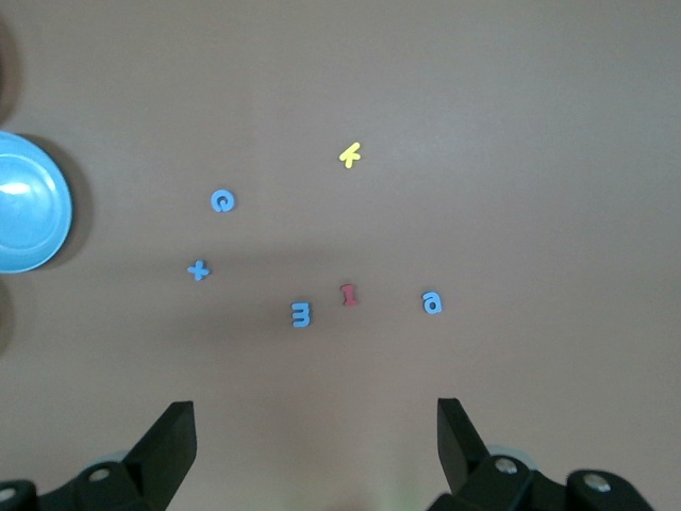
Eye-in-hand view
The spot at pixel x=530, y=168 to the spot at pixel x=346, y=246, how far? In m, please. About 0.284 m.
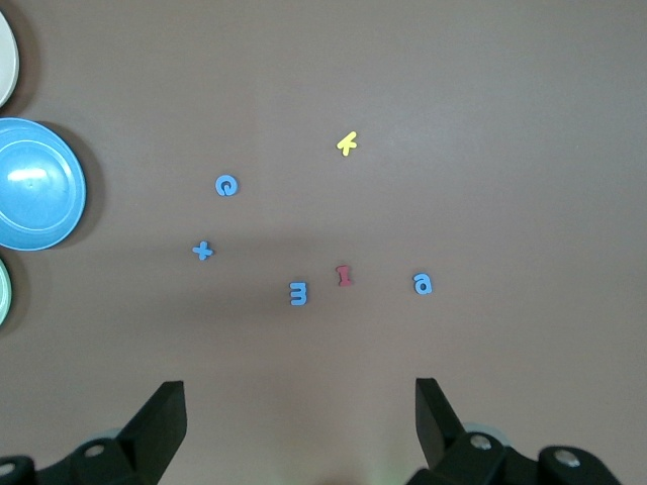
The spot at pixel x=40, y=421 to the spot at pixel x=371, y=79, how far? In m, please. About 0.806 m.
